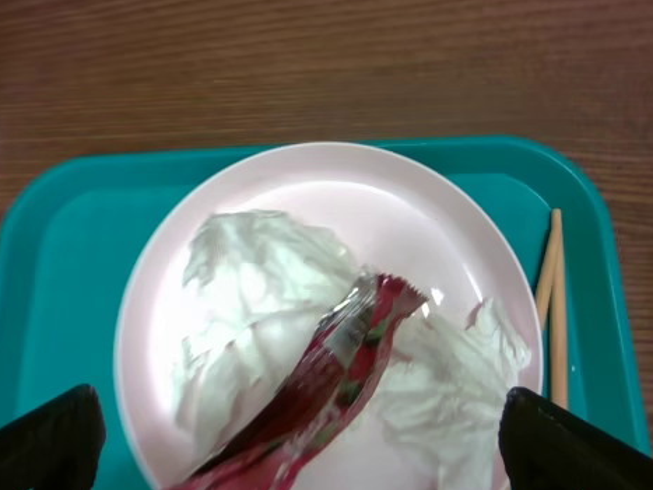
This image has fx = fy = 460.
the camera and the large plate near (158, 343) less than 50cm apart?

Yes

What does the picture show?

It shows a white plate with crumpled tissues and a red wrapper on a teal tray, with wooden sticks beside it.

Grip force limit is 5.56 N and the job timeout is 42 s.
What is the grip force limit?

The grip force limit is 5.56 N.

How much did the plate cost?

Can't tell from the photo.

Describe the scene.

A teal tray sits on a dark wooden surface, holding a round white plate with crumpled white tissues and a shiny red wrapper on it. A pair of wooden chopsticks or sticks lies on the tray to the right of the plate. Two dark gripper fingers show at the lower left and lower right edges.

